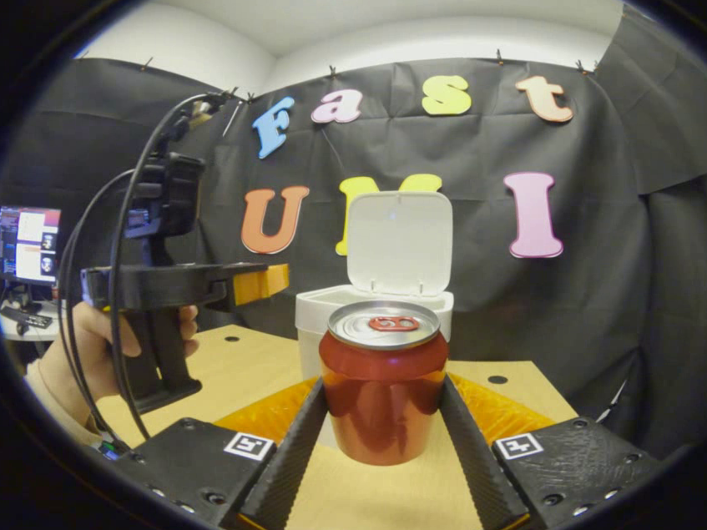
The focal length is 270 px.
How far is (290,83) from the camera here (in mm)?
1142

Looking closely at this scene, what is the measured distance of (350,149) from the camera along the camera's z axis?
2.953ft

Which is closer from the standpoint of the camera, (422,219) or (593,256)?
(422,219)

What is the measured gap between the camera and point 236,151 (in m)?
1.092

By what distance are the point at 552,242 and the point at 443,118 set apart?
0.618m

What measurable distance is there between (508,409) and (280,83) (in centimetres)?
177.1

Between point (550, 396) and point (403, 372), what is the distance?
24.58 inches

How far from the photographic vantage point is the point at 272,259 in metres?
0.982

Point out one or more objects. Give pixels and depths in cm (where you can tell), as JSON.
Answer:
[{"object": "bin", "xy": [322, 322]}, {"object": "can", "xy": [383, 391], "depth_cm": 9.7}]

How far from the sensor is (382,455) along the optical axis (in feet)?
0.351

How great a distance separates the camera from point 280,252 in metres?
0.975

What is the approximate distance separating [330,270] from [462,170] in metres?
0.581

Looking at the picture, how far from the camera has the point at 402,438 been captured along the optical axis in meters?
0.104

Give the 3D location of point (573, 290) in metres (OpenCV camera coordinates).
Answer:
(0.649, 0.092, 0.585)

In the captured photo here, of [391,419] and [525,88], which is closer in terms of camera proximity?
[391,419]

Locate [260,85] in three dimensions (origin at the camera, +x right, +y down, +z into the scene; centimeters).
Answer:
(-61.7, -123.6, 120.3)

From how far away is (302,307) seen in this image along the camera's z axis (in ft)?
1.082

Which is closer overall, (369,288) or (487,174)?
(369,288)
